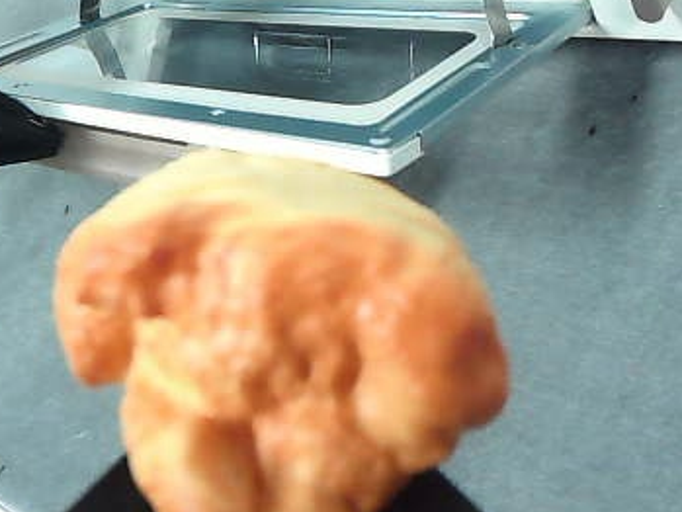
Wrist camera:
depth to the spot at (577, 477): 32.9 centimetres
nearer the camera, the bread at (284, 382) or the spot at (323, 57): the bread at (284, 382)
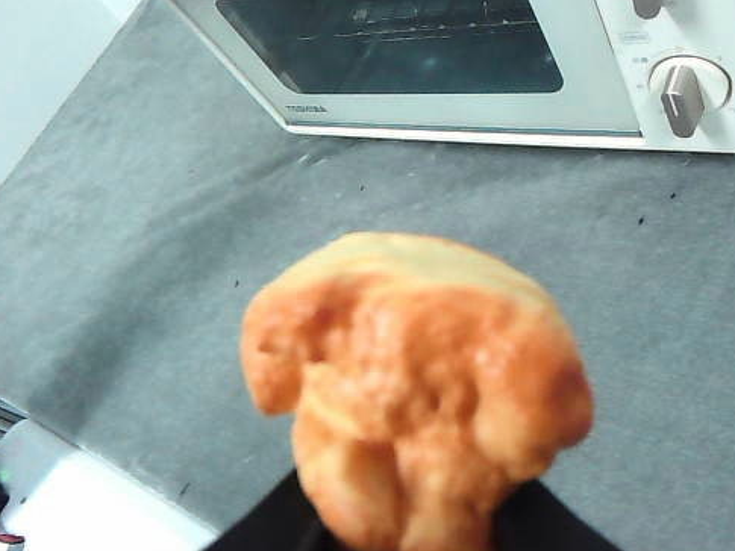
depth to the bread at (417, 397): 8.1 centimetres
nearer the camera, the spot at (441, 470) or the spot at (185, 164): the spot at (441, 470)
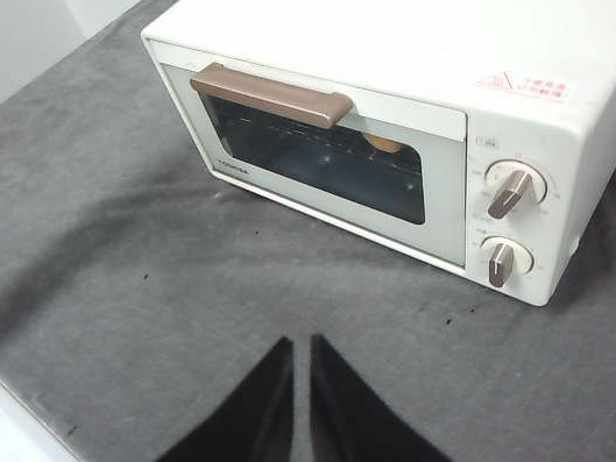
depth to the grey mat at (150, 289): 52.7 centimetres
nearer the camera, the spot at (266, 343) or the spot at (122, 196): the spot at (266, 343)
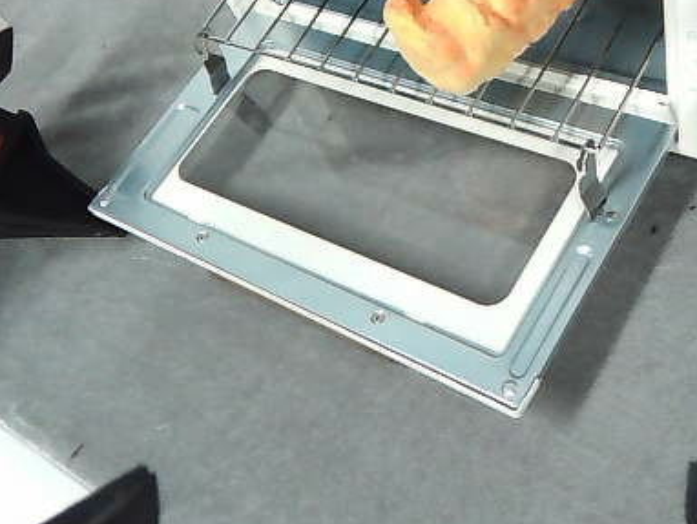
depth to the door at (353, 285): 40.2 centimetres
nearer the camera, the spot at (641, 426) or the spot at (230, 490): the spot at (641, 426)
